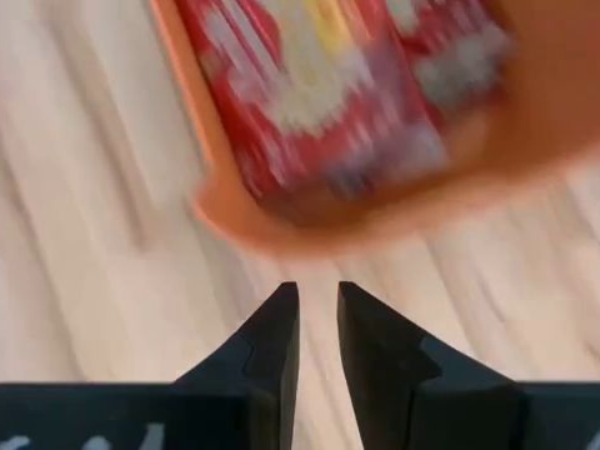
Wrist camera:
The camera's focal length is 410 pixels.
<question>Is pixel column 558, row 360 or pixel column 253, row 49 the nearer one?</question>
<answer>Checking pixel column 558, row 360 against pixel column 253, row 49, the one with less depth is pixel column 253, row 49.</answer>
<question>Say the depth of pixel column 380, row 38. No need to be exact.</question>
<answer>From the look of it, pixel column 380, row 38 is 8 inches from the camera.</answer>
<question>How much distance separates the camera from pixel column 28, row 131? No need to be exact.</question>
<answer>Pixel column 28, row 131 appears at a camera distance of 11 inches.</answer>
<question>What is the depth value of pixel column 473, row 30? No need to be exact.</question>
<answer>The z-distance from the camera to pixel column 473, row 30 is 8 inches.</answer>
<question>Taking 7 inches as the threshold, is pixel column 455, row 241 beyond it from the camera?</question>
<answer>Yes.</answer>
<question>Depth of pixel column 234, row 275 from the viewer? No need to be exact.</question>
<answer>The image puts pixel column 234, row 275 at a depth of 11 inches.</answer>
